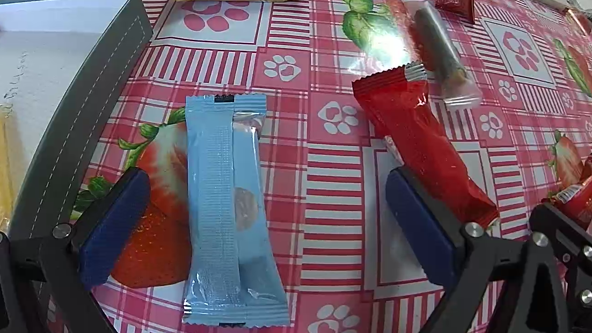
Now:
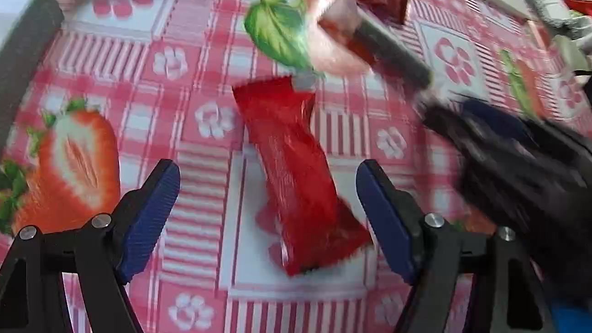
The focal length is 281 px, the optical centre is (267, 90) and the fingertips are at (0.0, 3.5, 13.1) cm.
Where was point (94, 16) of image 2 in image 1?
[187, 30]
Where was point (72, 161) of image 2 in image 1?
[181, 172]
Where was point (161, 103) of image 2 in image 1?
[281, 106]
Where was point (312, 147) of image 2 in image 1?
[438, 130]
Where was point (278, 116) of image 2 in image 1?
[402, 104]
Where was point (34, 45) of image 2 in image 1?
[127, 57]
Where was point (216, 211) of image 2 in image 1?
[355, 207]
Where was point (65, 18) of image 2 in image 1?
[154, 35]
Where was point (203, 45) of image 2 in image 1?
[311, 51]
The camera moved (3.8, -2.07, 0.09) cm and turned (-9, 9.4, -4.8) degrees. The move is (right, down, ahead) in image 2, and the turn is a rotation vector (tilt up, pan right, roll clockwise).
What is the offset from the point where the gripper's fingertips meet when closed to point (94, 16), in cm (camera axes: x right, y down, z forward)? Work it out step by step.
Match in image 1: (187, 30)
Lens distortion: too large to triangulate
Depth by eye ≈ 15.0 cm
Right of the camera ≈ -11.1 cm
Down from the camera ≈ -4.8 cm
Offset = (right, down, depth) - fingertips = (-11.1, -4.8, 15.0) - (0.0, 3.5, 13.1) = (-11.1, -8.3, 1.9) cm
Would closing now pinch that exact spot? no
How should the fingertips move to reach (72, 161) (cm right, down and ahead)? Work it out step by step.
Match in image 1: (181, 172)
Lens distortion: too large to triangulate
Depth by eye ≈ 11.1 cm
Right of the camera ≈ -9.6 cm
Down from the camera ≈ 3.5 cm
Offset = (right, down, depth) - fingertips = (-9.6, 3.5, 11.1) - (0.0, 3.5, 13.1) = (-9.6, 0.0, -2.0) cm
Would closing now pinch that exact spot? no
